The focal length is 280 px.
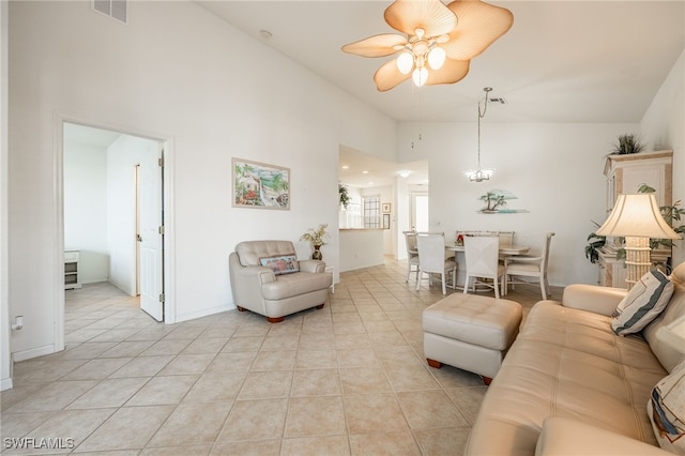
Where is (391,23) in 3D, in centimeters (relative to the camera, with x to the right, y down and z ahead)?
(33, -139, 193)

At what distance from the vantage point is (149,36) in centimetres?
286

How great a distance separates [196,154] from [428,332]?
118 inches

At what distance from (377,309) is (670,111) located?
4064 millimetres

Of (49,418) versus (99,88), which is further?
(99,88)

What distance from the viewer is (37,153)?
7.43 ft

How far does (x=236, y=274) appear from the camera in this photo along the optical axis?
3342 mm

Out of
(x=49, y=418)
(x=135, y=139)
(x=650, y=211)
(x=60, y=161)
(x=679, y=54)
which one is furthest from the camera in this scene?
(x=135, y=139)

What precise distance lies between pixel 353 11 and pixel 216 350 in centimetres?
357

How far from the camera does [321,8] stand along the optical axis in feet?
9.86

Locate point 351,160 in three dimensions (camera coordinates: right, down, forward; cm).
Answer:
(20, -150, 630)

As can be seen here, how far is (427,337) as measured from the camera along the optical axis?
2.09 meters

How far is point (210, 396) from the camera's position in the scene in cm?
176

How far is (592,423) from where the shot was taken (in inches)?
35.6

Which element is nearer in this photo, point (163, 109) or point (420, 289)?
point (163, 109)

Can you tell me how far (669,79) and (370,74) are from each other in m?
3.57

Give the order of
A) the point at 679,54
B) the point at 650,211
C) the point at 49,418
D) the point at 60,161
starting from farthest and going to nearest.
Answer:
the point at 679,54, the point at 60,161, the point at 650,211, the point at 49,418

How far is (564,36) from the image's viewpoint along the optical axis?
2887mm

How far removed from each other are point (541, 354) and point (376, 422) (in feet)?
2.96

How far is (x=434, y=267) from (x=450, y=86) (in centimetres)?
274

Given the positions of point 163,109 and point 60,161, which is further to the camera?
point 163,109

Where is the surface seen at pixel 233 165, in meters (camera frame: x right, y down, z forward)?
(-1.35, -0.78, 3.54)

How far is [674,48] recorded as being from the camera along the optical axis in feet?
9.36
